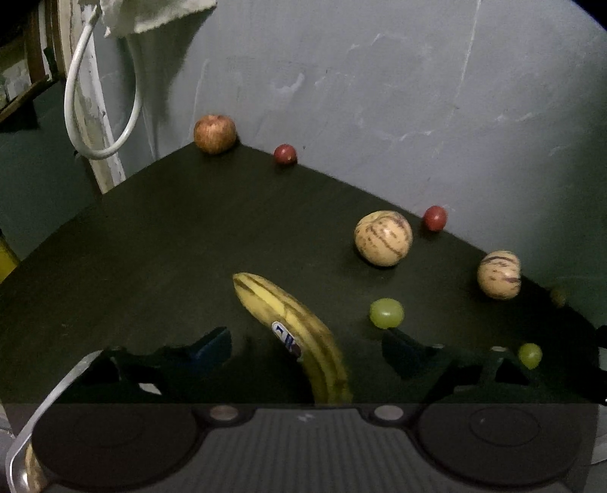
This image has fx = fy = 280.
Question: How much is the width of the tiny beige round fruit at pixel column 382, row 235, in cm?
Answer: Approximately 5.0 cm.

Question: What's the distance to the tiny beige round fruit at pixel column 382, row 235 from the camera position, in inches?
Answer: It's roughly 9.0 in from the lens.

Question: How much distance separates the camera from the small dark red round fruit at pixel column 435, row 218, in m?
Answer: 0.293 m, roughly.

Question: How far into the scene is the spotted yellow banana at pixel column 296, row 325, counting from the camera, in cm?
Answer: It's roughly 18.1 cm from the lens.

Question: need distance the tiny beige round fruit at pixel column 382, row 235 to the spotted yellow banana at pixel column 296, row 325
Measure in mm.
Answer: roughly 106 mm

